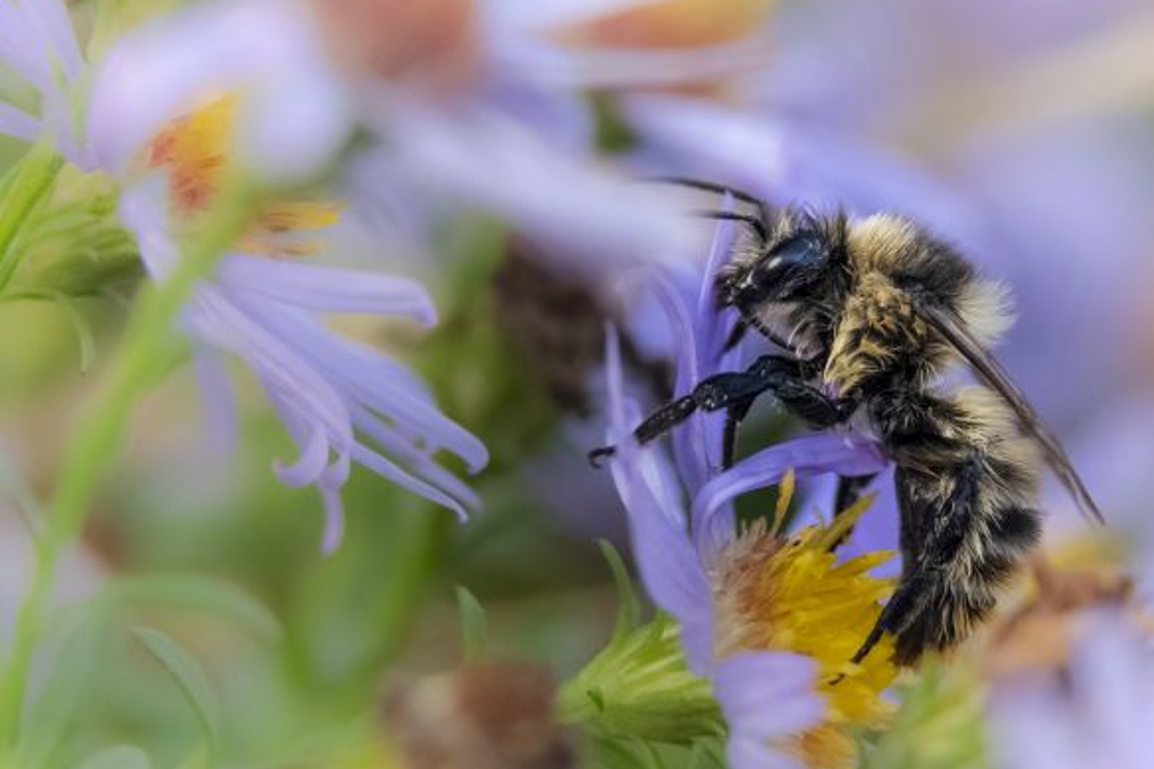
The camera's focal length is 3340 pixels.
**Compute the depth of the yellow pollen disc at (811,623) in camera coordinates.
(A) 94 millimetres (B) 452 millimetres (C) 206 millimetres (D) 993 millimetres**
(A)

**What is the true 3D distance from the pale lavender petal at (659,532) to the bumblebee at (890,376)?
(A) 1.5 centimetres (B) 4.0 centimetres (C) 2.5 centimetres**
(A)

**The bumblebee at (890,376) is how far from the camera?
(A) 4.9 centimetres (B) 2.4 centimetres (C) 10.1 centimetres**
(C)

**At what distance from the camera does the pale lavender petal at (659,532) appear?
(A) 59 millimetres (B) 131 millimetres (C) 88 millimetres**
(C)

